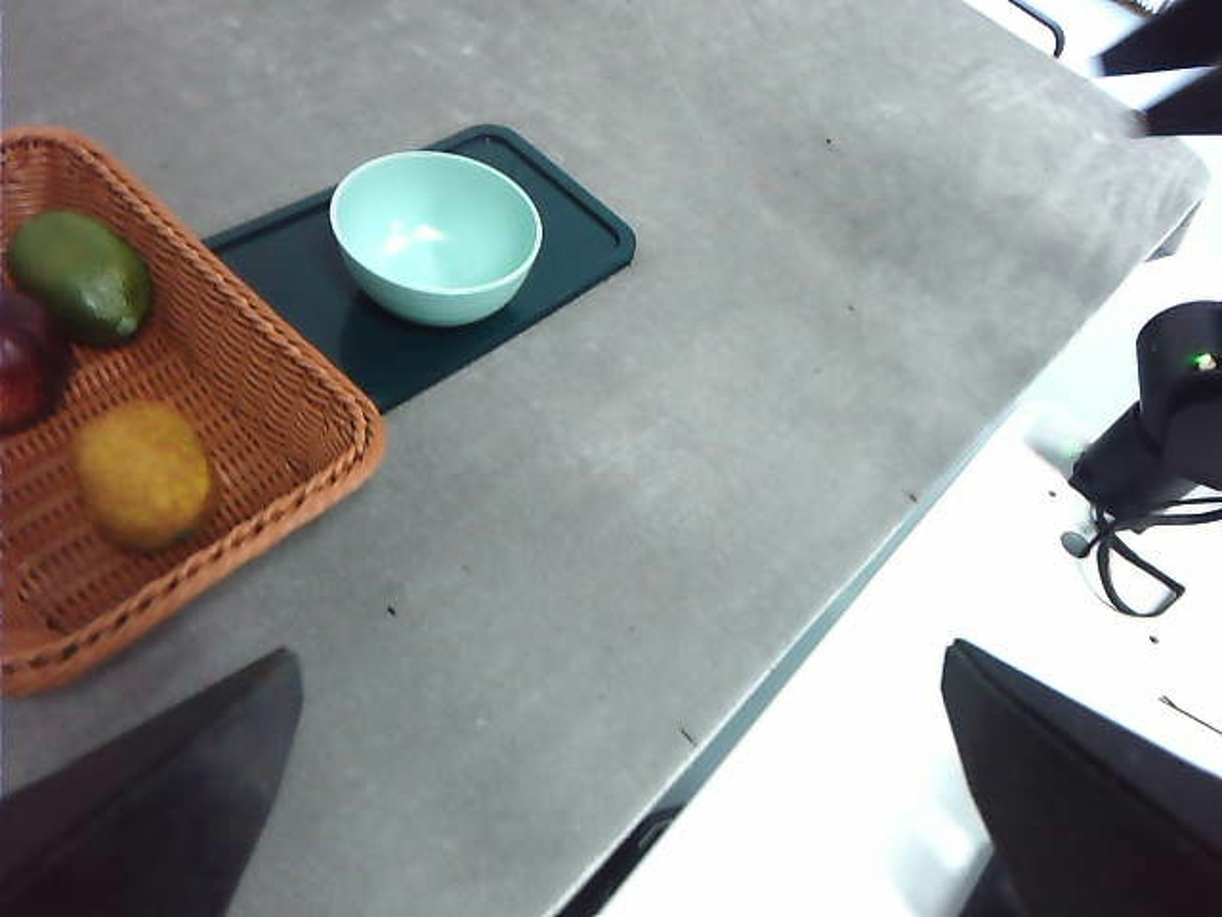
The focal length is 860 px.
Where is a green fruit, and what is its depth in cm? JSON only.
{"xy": [83, 274], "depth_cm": 43.5}
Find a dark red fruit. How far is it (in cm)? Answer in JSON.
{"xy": [23, 362], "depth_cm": 40.5}
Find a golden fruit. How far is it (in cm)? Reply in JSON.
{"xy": [144, 472], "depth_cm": 38.6}
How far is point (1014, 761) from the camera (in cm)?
10.2
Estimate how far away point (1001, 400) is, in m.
0.61
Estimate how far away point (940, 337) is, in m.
0.64
